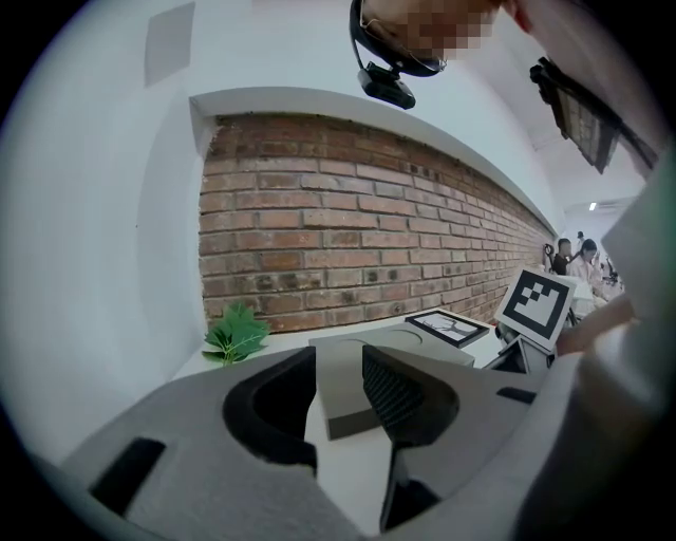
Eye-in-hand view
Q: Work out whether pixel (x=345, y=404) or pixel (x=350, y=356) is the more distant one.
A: pixel (x=350, y=356)
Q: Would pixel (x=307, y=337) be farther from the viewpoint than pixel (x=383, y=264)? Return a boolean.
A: false
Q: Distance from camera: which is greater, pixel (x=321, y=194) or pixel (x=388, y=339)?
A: pixel (x=321, y=194)
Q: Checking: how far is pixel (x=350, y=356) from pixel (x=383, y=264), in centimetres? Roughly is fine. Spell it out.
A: thirty-four centimetres
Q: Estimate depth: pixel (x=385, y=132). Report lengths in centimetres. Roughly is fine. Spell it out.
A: forty-nine centimetres
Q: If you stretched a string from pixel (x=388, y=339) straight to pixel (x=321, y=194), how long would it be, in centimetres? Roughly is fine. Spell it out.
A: forty-two centimetres
